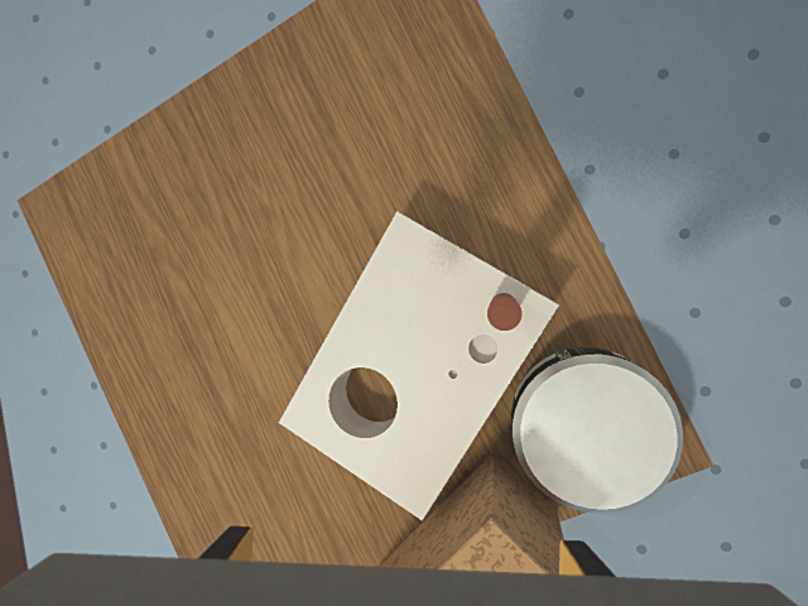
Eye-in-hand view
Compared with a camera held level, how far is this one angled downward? ~78°
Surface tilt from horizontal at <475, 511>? ~90°
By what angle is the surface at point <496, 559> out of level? ~0°
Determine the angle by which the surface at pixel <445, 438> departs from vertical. ~90°
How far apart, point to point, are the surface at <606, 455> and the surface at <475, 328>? ~9 cm
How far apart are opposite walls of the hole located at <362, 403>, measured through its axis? ~4 cm
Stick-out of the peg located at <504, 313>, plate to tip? ~6 cm
